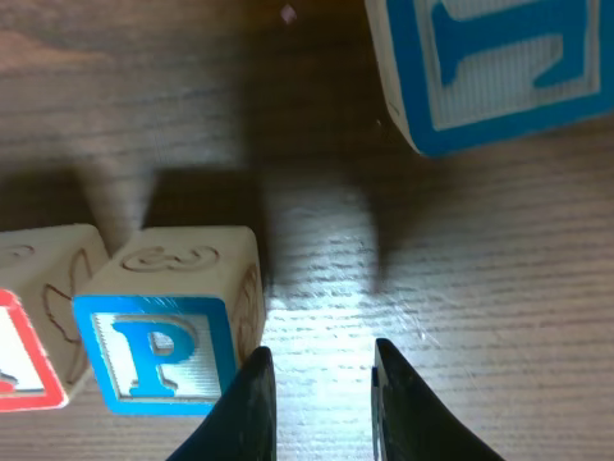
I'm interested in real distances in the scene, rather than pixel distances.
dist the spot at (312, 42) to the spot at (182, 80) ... 1 in
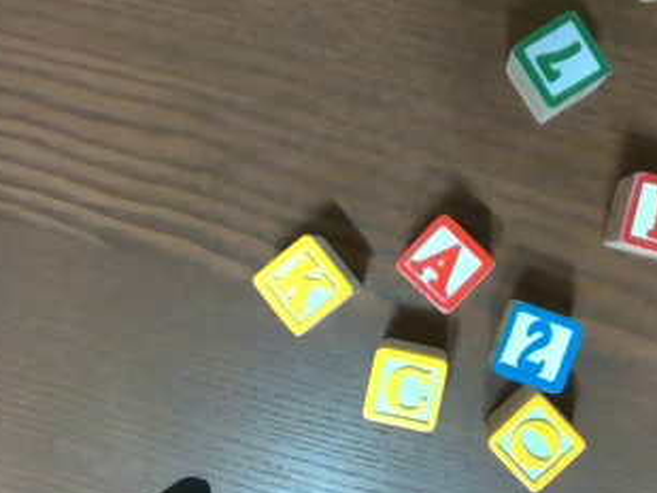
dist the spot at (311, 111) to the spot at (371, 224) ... 2 in
